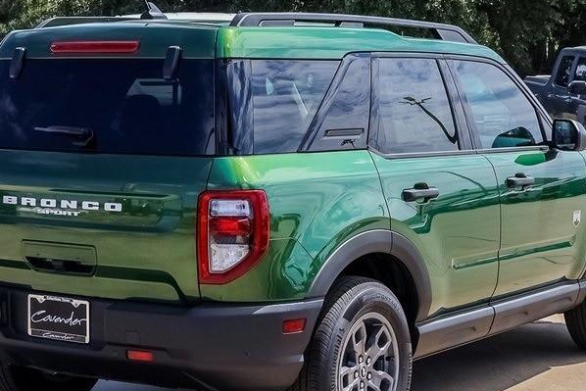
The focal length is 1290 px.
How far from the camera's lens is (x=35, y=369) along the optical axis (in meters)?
6.33

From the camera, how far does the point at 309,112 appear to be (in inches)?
217

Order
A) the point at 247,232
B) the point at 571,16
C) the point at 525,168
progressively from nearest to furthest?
the point at 247,232, the point at 525,168, the point at 571,16

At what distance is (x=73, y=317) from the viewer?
17.4 feet

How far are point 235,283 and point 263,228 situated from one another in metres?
0.24

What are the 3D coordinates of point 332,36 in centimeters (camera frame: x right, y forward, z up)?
(18, 578, 71)

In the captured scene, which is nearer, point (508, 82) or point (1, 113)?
point (1, 113)

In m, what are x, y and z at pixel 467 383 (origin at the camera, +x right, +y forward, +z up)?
(0.96, 7.08, -1.03)

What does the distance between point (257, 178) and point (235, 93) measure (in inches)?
15.2

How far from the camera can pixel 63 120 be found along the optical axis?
18.1ft

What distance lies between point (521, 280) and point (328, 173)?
1816 millimetres

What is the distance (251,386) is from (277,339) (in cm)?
23

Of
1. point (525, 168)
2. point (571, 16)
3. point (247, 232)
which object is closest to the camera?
point (247, 232)

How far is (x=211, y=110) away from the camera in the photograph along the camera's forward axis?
515 centimetres

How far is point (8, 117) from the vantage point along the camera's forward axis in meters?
5.70

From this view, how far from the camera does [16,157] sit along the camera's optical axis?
18.1ft

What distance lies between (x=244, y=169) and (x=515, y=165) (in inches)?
83.5

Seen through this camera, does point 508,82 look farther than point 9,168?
Yes

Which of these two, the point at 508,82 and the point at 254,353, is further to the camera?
the point at 508,82

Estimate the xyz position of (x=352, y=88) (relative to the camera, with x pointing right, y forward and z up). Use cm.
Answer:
(26, 576, 48)

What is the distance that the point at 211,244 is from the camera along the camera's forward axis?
16.4 feet

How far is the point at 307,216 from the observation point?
5209 mm

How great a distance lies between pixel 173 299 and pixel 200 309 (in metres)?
0.14
